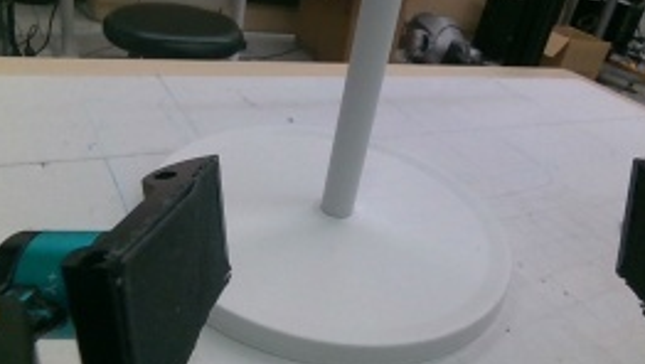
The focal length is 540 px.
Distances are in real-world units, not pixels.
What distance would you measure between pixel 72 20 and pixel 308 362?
1.935 meters

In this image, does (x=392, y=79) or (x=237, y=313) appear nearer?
(x=237, y=313)

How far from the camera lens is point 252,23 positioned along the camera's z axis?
2756 millimetres

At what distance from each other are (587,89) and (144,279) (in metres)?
0.758

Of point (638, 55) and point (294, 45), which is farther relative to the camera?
point (638, 55)

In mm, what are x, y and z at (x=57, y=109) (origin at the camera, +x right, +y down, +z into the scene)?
(-182, -51, 386)

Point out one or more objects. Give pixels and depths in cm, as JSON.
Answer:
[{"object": "white stand", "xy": [375, 52], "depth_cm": 26.1}]

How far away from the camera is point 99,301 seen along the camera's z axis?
67mm

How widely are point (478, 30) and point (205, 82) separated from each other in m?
3.156

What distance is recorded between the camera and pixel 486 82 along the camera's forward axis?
638 millimetres

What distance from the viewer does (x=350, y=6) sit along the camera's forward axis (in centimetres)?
230.3

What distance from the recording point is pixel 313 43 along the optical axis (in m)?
2.638

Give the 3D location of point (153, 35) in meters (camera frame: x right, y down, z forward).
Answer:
(-0.367, -0.323, 1.199)

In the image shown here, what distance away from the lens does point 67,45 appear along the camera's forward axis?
71.99 inches

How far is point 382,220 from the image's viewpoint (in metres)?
0.316

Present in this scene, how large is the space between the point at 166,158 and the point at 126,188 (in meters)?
0.041

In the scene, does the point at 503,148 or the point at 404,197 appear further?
the point at 503,148

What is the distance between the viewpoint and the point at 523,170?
43.7 centimetres
